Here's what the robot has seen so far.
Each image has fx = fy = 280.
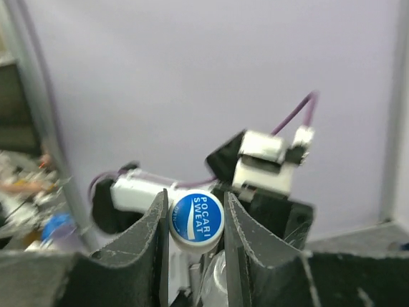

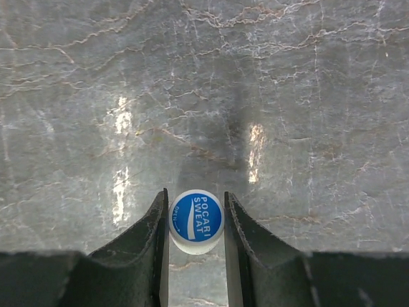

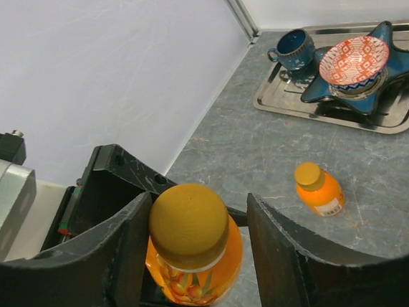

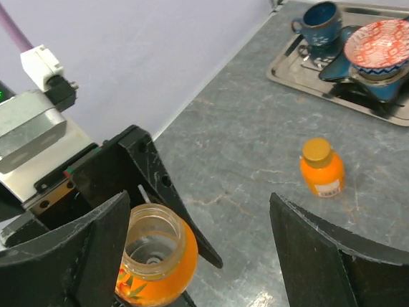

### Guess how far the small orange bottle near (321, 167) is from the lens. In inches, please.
16.1

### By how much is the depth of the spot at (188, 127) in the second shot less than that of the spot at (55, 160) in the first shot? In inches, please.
23.5

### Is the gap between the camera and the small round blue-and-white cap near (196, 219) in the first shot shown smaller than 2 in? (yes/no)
No

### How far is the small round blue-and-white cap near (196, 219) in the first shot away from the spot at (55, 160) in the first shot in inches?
29.3

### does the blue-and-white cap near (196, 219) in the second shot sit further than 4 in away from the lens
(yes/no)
Yes

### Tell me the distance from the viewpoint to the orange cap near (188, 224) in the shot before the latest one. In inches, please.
5.2

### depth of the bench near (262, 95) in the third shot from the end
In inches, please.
6.2

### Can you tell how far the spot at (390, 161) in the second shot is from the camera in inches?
6.3

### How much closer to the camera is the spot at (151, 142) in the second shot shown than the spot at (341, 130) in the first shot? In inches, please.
27.9

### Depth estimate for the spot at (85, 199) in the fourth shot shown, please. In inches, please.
7.5

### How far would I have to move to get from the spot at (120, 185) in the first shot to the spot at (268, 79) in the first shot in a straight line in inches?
20.6

